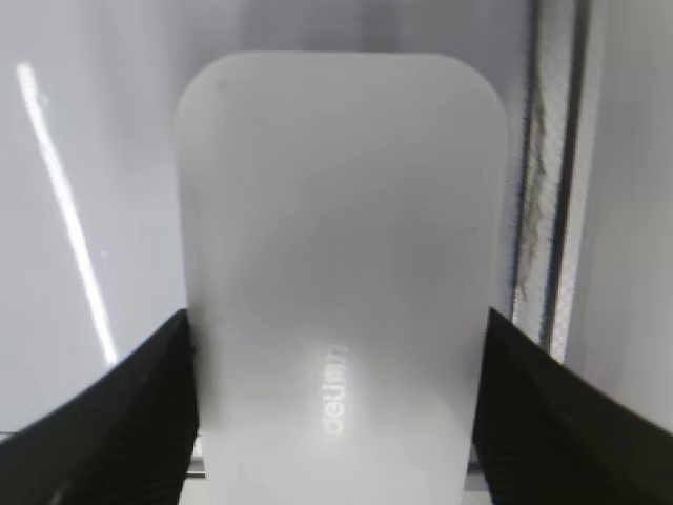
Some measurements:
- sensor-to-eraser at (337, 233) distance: 100 mm
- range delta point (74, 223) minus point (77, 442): 100 mm
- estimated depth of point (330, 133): 94 mm
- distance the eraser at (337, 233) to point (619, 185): 104 mm
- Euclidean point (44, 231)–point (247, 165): 112 mm
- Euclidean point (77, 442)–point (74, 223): 117 mm
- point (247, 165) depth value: 96 mm
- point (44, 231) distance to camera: 173 mm
